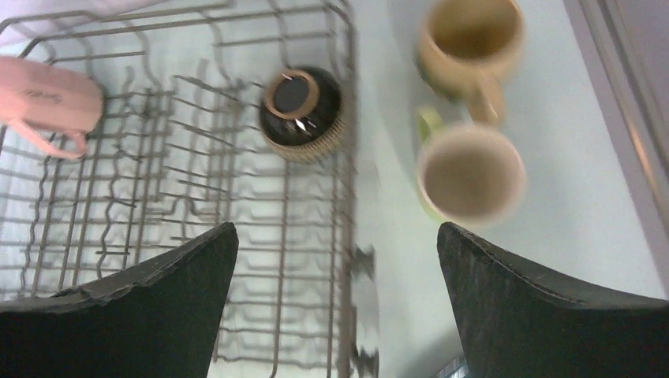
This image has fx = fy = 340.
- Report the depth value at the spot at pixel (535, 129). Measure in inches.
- 14.3 inches
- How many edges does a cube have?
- Twelve edges
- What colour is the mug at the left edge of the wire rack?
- Pink
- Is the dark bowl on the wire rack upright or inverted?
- Inverted
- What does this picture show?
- A black two-fingered gripper is above a wire rack holding a pink mug and an upside-down dark bowl, with a tan mug and a light-green mug on the pale surface beside it.
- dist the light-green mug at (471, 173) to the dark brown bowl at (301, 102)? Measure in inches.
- 6.9 inches
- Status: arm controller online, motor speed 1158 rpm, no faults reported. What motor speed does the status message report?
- The reported motor speed is 1158 rpm.
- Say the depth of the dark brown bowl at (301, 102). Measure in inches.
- 13.4 inches
